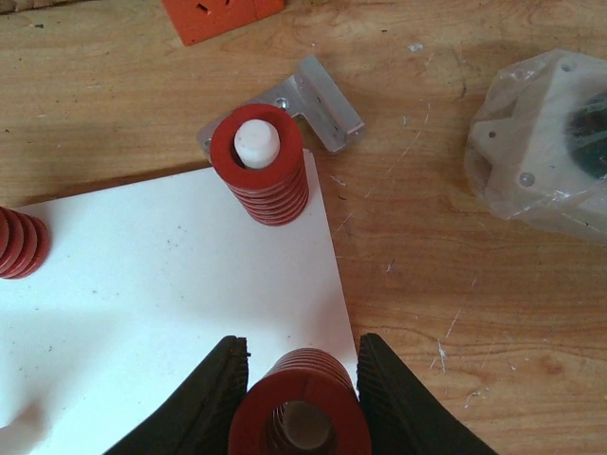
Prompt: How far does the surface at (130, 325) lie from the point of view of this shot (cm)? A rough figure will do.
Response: About 16 cm from the camera.

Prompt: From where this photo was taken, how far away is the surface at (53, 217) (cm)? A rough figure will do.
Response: It's about 17 cm away.

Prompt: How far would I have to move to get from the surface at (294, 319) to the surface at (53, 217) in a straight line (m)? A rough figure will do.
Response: Straight line: 0.12 m.

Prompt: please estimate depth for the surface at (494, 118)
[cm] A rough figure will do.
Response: It's about 16 cm away.

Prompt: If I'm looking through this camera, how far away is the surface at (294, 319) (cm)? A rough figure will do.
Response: About 15 cm from the camera.

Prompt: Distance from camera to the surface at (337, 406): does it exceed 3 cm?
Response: Yes.

